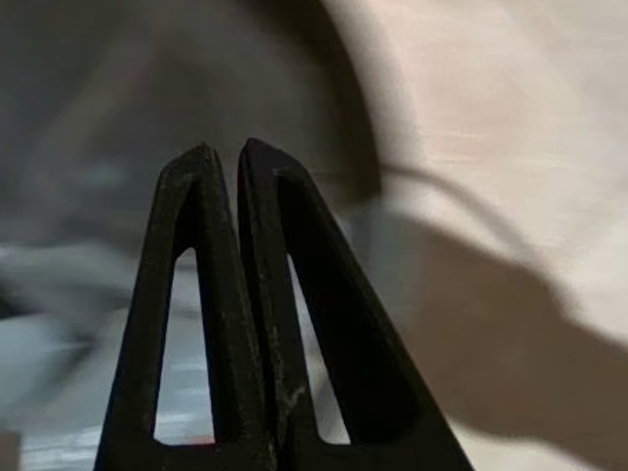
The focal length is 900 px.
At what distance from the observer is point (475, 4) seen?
27.96 inches

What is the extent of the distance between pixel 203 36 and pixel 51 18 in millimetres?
59

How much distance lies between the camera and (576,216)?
0.694m

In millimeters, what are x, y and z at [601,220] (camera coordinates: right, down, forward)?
(203, -12, 701)

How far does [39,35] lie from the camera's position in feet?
1.061

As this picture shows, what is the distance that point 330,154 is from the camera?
28.8 centimetres

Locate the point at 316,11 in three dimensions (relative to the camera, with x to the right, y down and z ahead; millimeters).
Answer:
(0, -73, 298)

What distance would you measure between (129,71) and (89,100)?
0.021 meters

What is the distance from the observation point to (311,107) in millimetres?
296

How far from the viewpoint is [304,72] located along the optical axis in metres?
0.299

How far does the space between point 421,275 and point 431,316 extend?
0.028 m

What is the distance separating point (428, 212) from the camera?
0.646 metres

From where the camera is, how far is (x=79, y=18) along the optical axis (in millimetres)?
320

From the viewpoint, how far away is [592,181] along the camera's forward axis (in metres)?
0.708

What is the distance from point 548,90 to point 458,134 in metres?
0.091

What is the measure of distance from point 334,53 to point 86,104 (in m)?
0.101

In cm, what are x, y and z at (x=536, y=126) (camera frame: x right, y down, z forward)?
(15.9, -8.1, 70.2)
